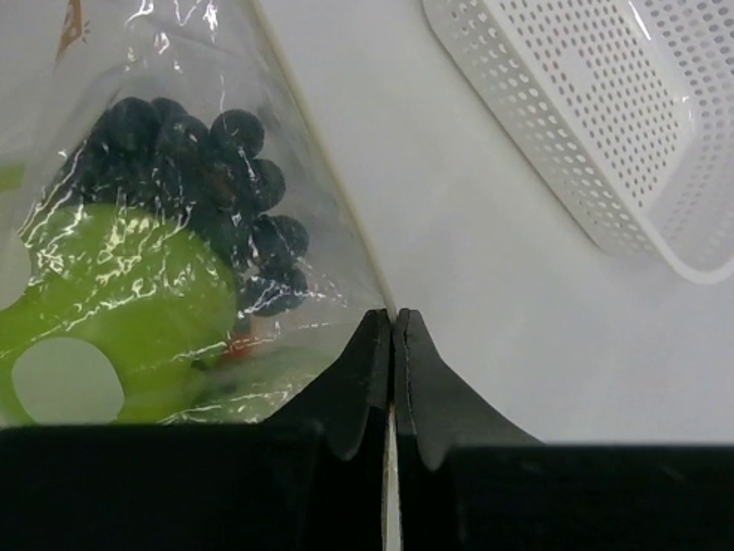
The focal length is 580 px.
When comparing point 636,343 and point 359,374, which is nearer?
point 359,374

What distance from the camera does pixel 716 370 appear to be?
1.874 ft

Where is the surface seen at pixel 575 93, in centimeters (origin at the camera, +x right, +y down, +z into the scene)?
(17.3, -15.1, 46.9)

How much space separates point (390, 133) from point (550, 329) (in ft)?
0.670

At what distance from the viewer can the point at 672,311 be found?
0.537m

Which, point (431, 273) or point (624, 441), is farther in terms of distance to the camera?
point (431, 273)

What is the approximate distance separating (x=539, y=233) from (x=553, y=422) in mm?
152

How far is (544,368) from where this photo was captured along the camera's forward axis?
0.461m

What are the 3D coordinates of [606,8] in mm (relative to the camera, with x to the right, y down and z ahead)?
(208, -232, 485)

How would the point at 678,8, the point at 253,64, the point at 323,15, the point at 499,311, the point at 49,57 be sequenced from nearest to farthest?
the point at 49,57 < the point at 253,64 < the point at 323,15 < the point at 499,311 < the point at 678,8

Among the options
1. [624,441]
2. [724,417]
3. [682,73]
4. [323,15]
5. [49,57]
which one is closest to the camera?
[624,441]

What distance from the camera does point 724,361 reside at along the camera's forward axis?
577 mm

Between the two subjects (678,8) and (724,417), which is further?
(724,417)

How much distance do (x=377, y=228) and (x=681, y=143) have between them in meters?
0.338

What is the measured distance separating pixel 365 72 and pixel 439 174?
88 millimetres

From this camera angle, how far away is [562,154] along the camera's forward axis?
0.397 m

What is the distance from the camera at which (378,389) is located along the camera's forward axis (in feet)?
0.309

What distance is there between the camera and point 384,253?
392 millimetres

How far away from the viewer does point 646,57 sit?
510mm

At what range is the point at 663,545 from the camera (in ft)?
0.098

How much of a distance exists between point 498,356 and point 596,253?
0.134m

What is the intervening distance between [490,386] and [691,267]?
0.176 m

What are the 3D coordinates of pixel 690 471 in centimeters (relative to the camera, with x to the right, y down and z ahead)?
(1.8, 1.1, 3.2)
